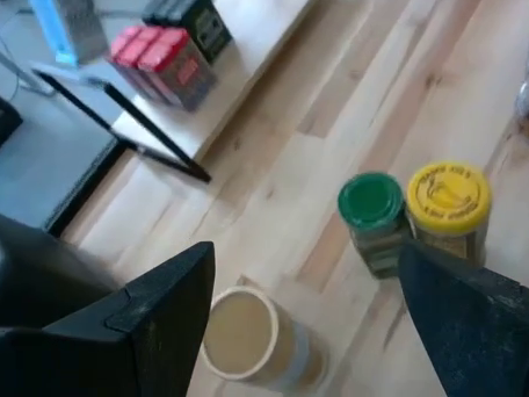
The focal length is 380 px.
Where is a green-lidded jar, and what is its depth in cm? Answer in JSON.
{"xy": [371, 216], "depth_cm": 24.9}
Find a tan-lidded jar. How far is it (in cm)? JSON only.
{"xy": [243, 332], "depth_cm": 24.8}
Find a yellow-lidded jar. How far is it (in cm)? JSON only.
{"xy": [449, 206], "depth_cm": 22.9}
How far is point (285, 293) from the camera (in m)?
0.365
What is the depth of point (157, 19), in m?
0.501
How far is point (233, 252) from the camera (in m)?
0.415
